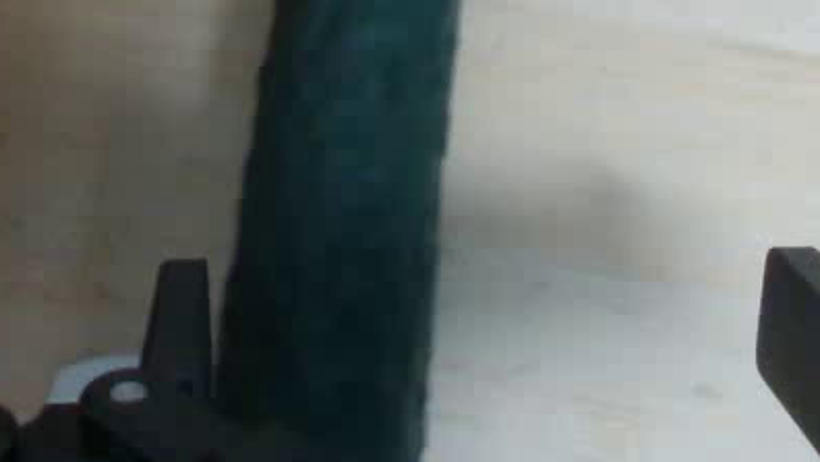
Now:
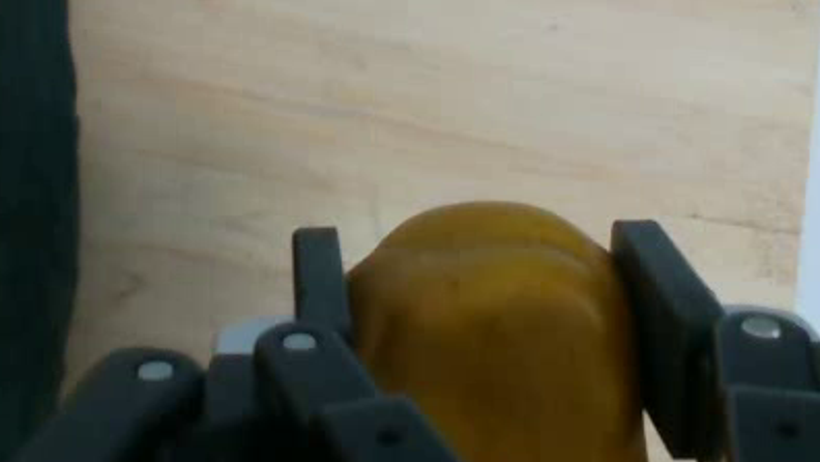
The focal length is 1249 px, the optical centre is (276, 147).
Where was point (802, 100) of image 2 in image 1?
out of view
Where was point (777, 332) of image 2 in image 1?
out of view
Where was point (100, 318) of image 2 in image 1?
out of view
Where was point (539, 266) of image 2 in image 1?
out of view
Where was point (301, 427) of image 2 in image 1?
on the gripper
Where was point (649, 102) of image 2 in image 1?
out of view
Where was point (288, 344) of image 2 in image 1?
on the gripper
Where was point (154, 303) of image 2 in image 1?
out of view
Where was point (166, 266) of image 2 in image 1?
out of view
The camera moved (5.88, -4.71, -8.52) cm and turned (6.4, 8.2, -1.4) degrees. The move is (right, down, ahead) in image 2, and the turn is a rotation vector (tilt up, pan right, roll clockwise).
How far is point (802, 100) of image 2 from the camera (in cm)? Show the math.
In image 1: out of view, so can't triangulate
Depth ≈ 38.0 cm
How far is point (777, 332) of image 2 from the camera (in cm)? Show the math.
In image 1: out of view, so can't triangulate
Depth ≈ 14.9 cm
